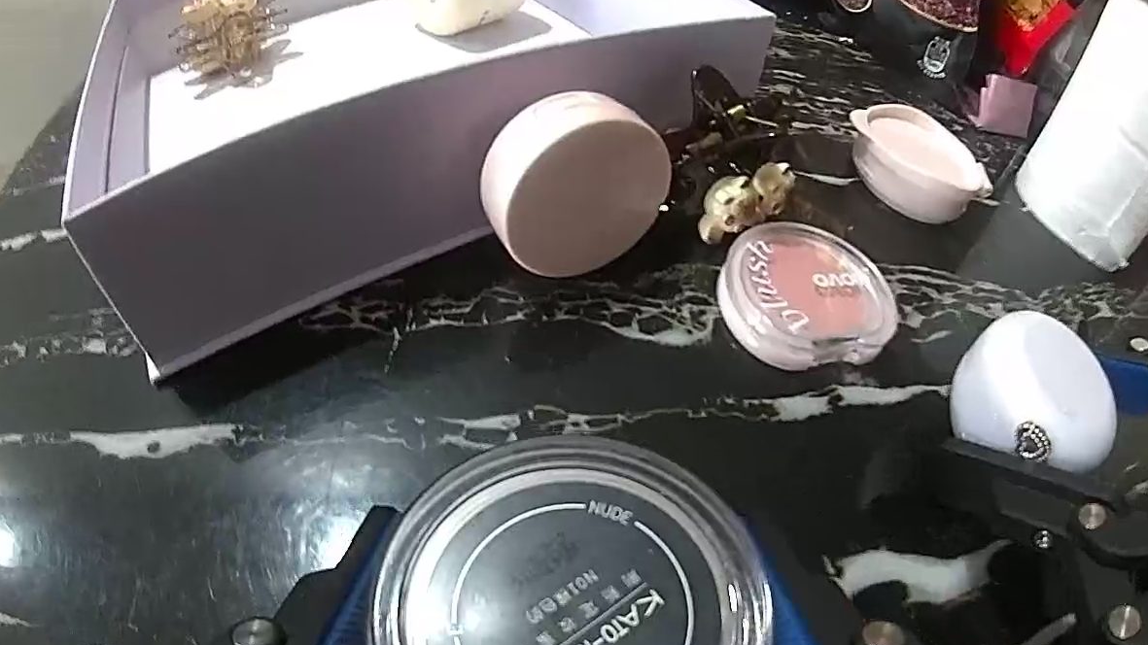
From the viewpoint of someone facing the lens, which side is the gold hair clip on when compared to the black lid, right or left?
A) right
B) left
A)
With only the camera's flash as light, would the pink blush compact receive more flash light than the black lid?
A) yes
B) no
B)
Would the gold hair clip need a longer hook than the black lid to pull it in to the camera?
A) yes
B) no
A)
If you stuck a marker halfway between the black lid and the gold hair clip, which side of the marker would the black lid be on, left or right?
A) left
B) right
B)
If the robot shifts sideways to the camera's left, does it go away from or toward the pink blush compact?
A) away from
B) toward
A)
